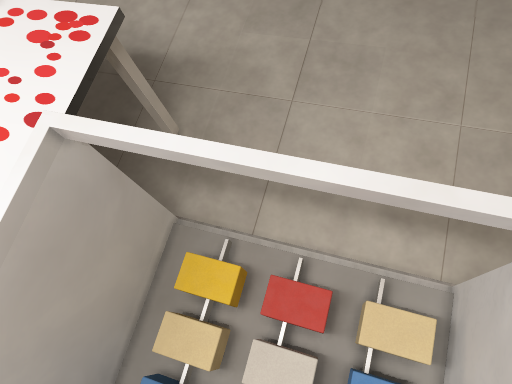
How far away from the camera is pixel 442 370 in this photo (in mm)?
1267

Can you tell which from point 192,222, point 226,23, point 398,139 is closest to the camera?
point 192,222

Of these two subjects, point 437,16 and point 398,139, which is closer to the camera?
point 398,139

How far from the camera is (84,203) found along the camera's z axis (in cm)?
106.1

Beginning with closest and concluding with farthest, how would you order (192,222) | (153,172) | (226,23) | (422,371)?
(422,371) < (192,222) < (153,172) < (226,23)

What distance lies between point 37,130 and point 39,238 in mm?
263

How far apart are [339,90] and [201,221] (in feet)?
3.12

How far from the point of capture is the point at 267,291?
1308 mm

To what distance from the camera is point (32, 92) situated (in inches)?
47.75

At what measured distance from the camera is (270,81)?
6.566ft

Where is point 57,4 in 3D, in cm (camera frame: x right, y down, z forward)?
(-70.8, -66.9, 134.8)

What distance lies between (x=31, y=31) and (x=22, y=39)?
1.64 inches

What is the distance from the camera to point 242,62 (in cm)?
207.8

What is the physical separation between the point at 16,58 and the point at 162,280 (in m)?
0.96

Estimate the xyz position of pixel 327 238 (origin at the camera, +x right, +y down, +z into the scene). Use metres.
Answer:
(0.312, 0.203, 1.651)

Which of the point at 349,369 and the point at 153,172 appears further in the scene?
the point at 153,172

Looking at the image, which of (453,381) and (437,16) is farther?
(437,16)

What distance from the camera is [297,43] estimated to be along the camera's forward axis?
6.767 feet

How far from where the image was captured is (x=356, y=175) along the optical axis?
720 mm

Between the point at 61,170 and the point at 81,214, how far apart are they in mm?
157

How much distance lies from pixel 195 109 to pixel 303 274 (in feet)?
3.51

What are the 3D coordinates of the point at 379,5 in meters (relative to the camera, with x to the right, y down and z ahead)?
(0.674, -1.018, 2.063)

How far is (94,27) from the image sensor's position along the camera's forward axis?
1.27 meters
